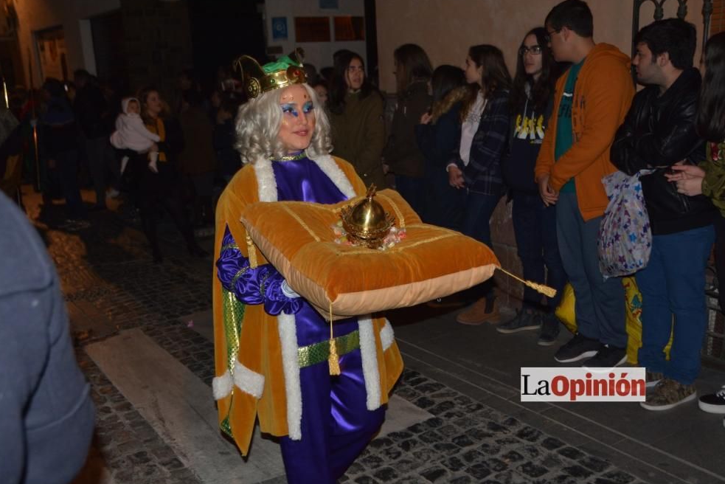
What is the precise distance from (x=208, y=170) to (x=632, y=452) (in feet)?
22.4

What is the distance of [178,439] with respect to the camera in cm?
417

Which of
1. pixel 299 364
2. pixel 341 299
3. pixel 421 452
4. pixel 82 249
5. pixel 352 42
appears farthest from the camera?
pixel 352 42

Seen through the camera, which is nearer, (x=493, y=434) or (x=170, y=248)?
(x=493, y=434)

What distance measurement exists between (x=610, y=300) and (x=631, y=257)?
603 millimetres

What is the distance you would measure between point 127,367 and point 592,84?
3.88m

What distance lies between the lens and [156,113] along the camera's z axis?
8.08m

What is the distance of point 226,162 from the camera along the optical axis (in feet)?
31.7

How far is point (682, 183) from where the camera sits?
151 inches

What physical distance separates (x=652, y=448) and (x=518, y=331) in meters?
1.85

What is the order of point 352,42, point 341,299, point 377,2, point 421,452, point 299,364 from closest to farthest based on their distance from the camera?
point 341,299 < point 299,364 < point 421,452 < point 377,2 < point 352,42

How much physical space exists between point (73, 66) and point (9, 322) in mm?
18922

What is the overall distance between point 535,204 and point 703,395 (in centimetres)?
170

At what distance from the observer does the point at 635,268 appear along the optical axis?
4091 millimetres

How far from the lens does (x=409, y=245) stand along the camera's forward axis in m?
2.68

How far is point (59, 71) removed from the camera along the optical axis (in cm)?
1928

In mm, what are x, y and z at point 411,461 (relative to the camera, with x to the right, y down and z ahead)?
(258, 1165, 3721)

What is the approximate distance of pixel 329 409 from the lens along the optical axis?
3005 mm

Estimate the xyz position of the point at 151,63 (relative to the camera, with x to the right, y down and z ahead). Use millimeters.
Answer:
(-4549, -3841, 15101)

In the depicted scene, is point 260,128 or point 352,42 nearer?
point 260,128

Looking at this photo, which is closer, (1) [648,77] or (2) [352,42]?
(1) [648,77]

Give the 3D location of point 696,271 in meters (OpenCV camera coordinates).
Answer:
(1.91, 0.17, 4.00)

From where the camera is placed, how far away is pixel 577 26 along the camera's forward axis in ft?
14.4
